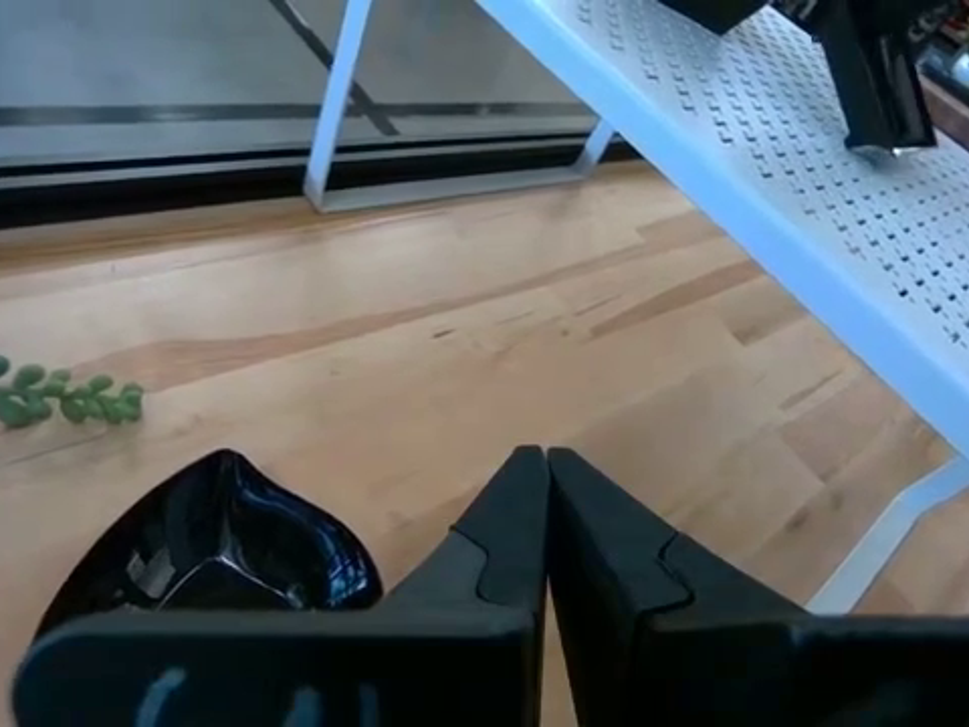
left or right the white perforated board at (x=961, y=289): right
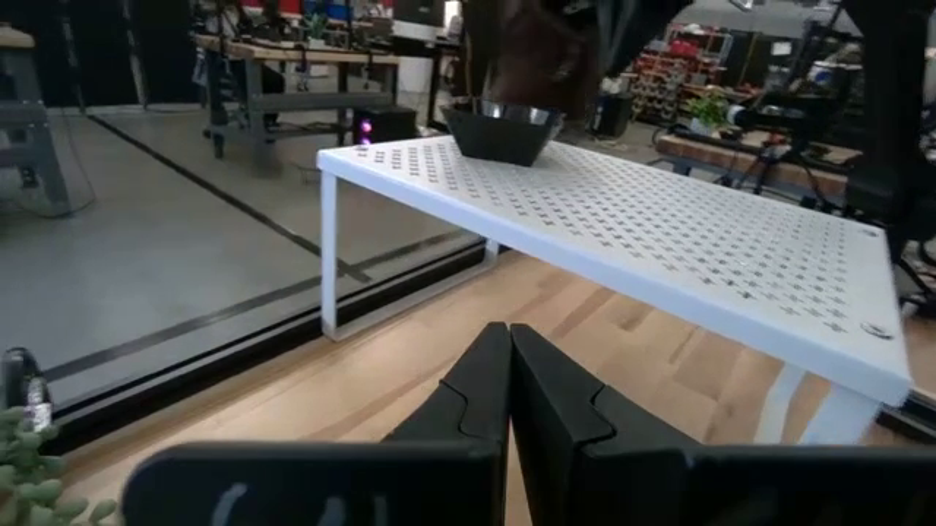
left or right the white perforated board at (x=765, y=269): right
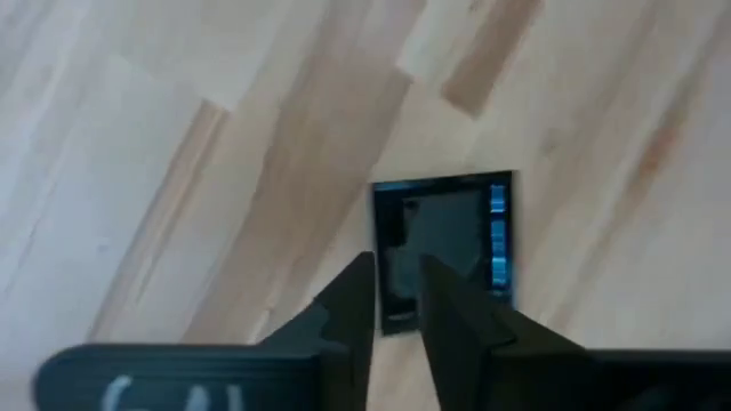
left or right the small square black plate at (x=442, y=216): right
